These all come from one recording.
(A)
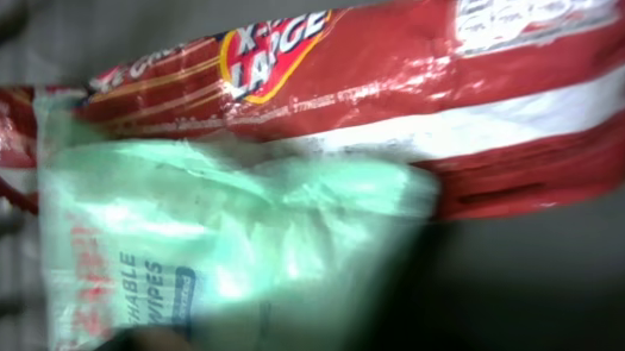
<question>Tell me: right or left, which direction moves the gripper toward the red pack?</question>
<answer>right</answer>
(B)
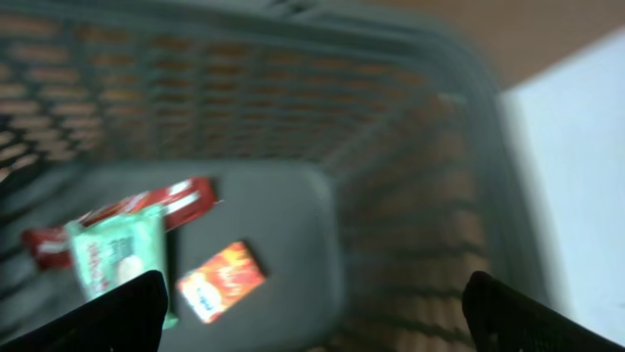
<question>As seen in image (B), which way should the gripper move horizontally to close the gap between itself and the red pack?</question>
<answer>left</answer>
